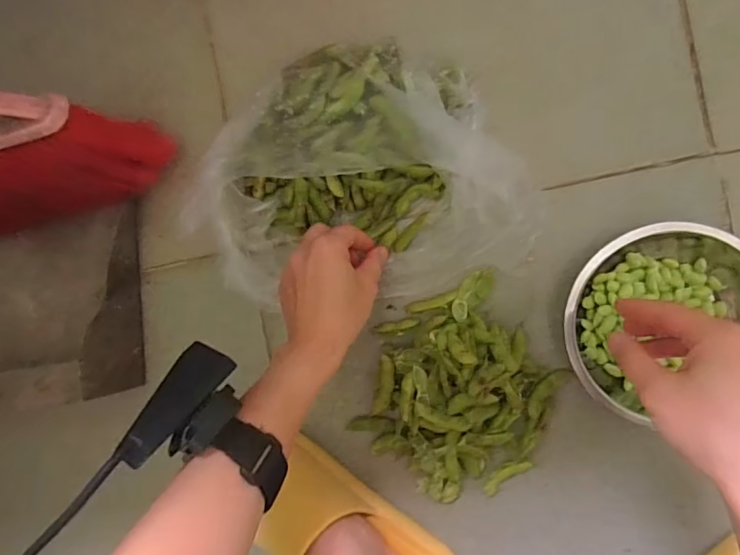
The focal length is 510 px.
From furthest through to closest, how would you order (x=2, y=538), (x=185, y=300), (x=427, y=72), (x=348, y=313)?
(x=2, y=538) → (x=185, y=300) → (x=427, y=72) → (x=348, y=313)

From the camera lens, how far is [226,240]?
1.399ft

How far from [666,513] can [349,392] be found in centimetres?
28.5

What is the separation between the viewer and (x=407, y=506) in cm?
45.1

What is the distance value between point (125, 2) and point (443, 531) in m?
0.583

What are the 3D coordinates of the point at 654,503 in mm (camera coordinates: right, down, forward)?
(235, 186, 407)

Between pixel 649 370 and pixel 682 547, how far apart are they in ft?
0.747

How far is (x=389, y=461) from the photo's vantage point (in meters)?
0.460

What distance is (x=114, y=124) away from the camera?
0.437m

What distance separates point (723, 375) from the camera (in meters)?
0.251

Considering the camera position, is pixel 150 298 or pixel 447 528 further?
pixel 150 298

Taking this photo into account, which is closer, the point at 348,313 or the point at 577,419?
the point at 348,313

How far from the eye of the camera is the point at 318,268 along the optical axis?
1.200 feet

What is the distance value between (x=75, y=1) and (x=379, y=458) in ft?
1.758

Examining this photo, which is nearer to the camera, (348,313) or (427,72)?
(348,313)

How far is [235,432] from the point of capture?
293mm

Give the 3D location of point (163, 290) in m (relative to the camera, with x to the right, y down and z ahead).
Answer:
(-0.201, 0.013, 0.504)

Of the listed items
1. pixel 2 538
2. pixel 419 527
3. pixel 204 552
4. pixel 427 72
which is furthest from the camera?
pixel 2 538

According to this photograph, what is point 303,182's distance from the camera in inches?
17.07

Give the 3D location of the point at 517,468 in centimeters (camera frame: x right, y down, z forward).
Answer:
(12.7, 16.5, 43.2)

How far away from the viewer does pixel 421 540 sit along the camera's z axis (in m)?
0.437

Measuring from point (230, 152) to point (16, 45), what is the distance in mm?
304
